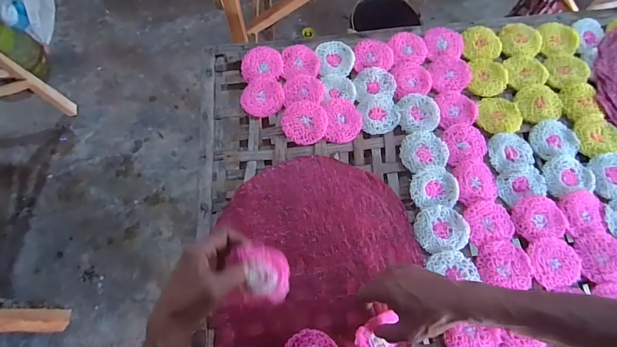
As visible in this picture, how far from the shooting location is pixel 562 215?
55.0cm

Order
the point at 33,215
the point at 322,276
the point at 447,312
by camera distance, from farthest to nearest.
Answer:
the point at 33,215 → the point at 322,276 → the point at 447,312

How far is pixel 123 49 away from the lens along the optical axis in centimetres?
175.8

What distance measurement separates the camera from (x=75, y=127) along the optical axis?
1613mm

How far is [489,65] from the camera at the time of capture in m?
0.653

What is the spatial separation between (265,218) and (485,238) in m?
0.337

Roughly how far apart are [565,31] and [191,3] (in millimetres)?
1754

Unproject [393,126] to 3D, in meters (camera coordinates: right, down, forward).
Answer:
(0.148, -0.083, 0.615)

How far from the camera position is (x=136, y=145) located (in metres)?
1.588

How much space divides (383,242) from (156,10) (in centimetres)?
184.9

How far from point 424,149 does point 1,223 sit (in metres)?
1.762

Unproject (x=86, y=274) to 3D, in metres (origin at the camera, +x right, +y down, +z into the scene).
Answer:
(-0.889, 0.405, 1.411)

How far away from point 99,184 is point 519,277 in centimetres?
152.8

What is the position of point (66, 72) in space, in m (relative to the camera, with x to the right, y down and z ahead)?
(-1.162, -0.487, 1.698)

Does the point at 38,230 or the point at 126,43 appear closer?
the point at 38,230

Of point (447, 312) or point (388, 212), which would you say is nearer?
point (447, 312)

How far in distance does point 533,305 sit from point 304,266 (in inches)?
11.37

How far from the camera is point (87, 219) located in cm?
146.7

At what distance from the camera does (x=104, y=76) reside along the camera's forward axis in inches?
67.76

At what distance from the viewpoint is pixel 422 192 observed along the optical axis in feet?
1.851

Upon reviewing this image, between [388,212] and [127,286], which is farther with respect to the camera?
[127,286]

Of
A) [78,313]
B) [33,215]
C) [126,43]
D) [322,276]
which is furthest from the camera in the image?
[126,43]

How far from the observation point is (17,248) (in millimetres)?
1470
